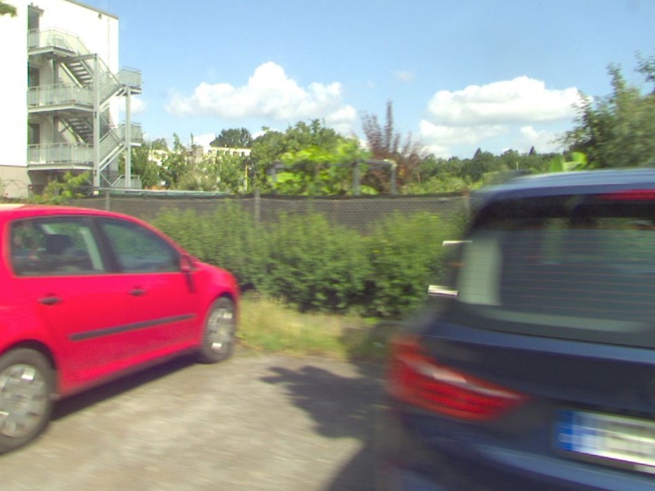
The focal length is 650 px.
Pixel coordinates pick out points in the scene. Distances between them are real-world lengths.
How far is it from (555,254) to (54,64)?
114 ft

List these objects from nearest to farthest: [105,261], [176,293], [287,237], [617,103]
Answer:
[105,261] < [176,293] < [287,237] < [617,103]

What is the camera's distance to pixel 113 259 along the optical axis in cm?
474

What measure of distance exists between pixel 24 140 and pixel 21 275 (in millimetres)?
30405

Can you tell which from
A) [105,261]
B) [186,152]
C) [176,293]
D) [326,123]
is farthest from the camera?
[186,152]

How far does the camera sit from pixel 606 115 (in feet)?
53.2

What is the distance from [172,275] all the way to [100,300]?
3.35ft

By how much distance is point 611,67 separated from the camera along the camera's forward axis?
1736 centimetres

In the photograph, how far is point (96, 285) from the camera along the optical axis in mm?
4455

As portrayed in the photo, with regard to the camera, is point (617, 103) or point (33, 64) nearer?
point (617, 103)

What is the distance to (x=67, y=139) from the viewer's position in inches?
1316

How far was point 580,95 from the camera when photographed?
16655 millimetres

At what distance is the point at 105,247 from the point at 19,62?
30127 mm

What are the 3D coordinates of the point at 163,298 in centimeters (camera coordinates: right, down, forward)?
(-134, 42, 521)

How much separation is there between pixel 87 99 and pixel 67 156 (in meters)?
4.42

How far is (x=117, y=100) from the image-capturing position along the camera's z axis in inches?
1462

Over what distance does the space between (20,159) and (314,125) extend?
15.1 m

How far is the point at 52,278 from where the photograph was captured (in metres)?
4.10

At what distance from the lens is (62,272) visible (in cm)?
446

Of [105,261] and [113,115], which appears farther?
[113,115]

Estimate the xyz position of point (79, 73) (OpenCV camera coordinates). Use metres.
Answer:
(-13.67, -9.10, 34.00)

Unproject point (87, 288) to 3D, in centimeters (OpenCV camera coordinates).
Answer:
(-168, 29, 439)
